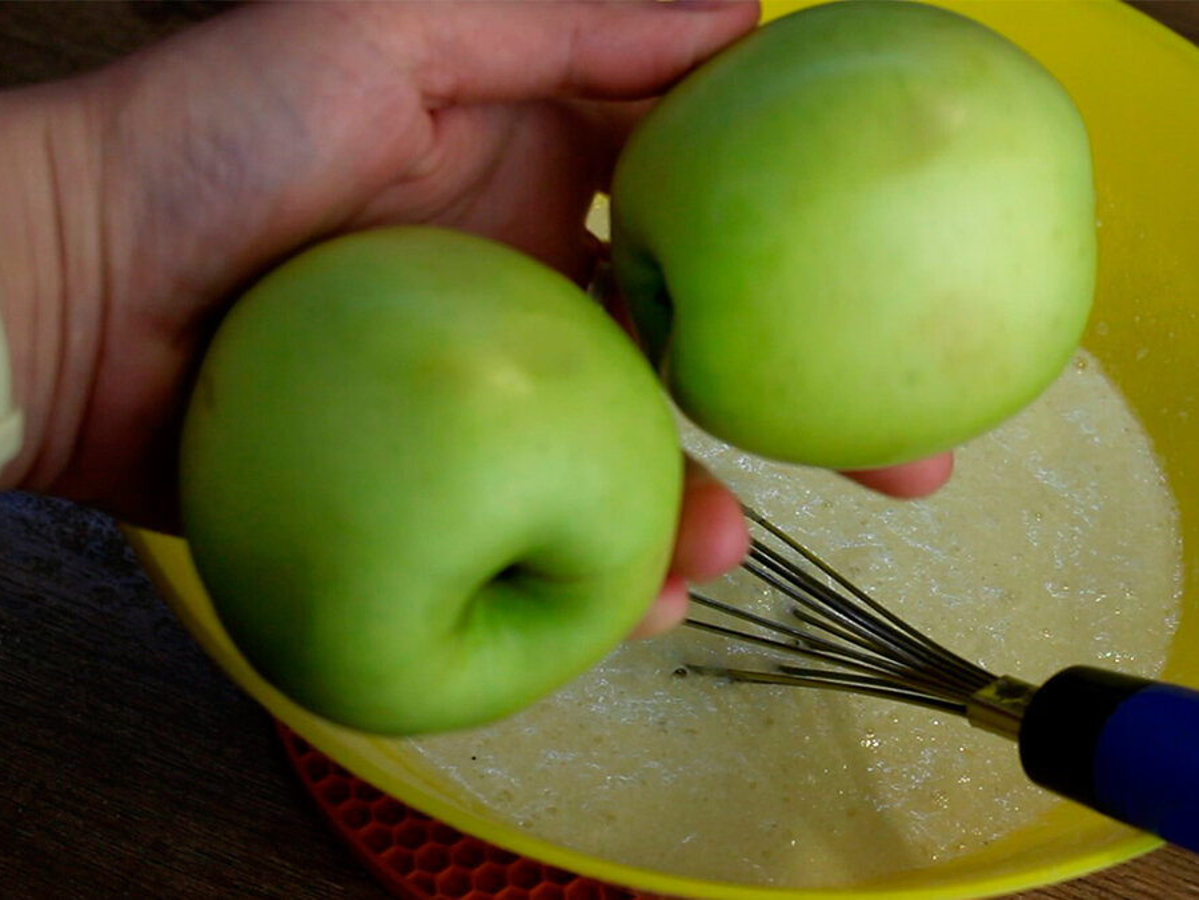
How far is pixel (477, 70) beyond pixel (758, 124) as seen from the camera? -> My estimate is 5.6 cm.
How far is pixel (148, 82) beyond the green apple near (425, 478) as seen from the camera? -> My estimate is 6.8 cm.
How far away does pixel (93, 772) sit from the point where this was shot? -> Roughly 36.1 cm.
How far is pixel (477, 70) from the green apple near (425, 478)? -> Roughly 11.3 cm.
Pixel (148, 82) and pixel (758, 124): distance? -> I'd say 11.7 cm.
